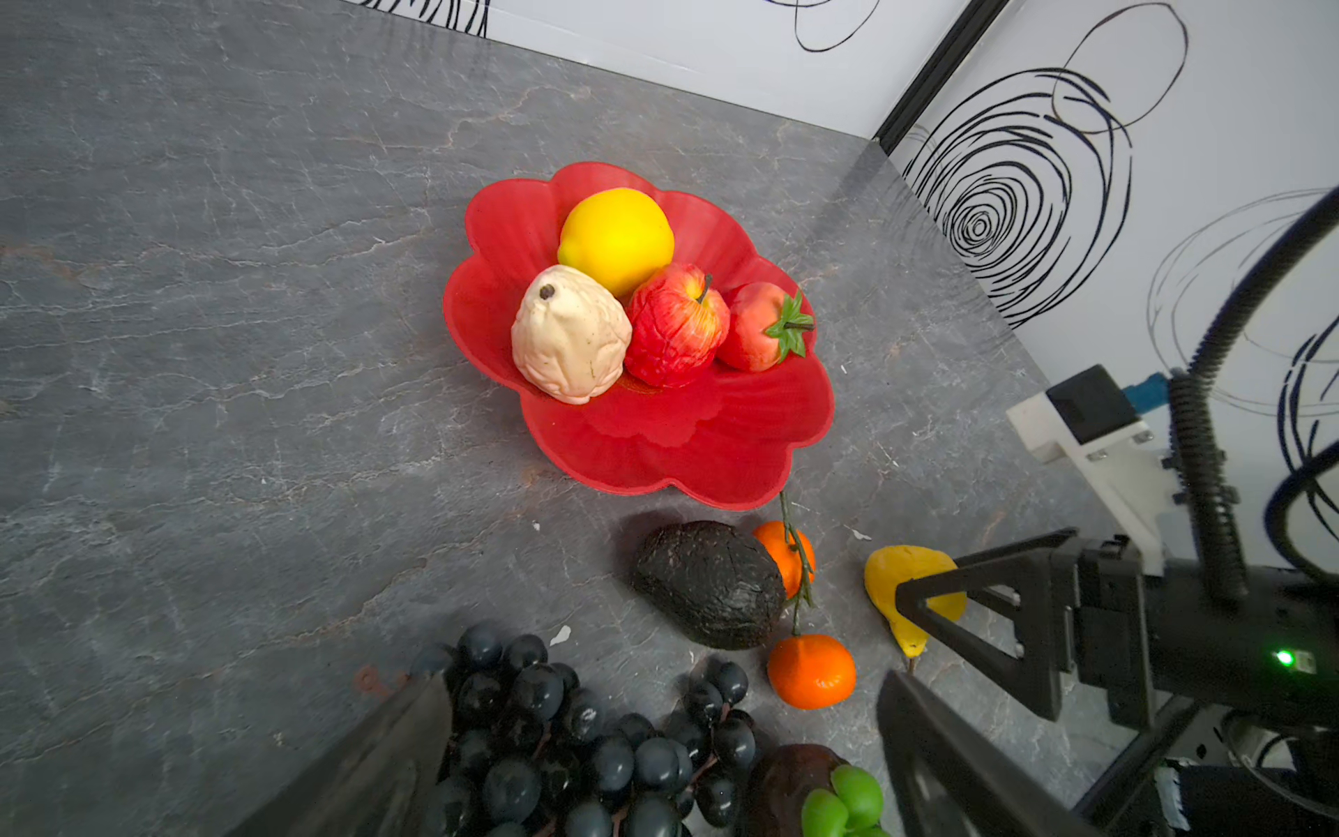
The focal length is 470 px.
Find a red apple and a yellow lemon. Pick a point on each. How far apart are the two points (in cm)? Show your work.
Red apple: pixel (676, 309), depth ≈ 27.6 cm
Yellow lemon: pixel (616, 245), depth ≈ 29.3 cm
Difference in the image plane ≈ 5.6 cm
Depth difference = 29.3 - 27.6 = 1.7 cm
Total distance = sqrt(difference in the image plane^2 + depth difference^2) = sqrt(5.6^2 + 1.7^2) = 5.9 cm
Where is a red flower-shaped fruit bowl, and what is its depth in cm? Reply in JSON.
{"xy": [708, 437], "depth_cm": 32.1}
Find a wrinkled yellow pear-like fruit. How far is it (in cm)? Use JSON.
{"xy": [569, 329], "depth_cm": 23.2}
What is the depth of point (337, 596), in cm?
20.7
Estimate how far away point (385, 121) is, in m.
0.35
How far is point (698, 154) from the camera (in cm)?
50.8
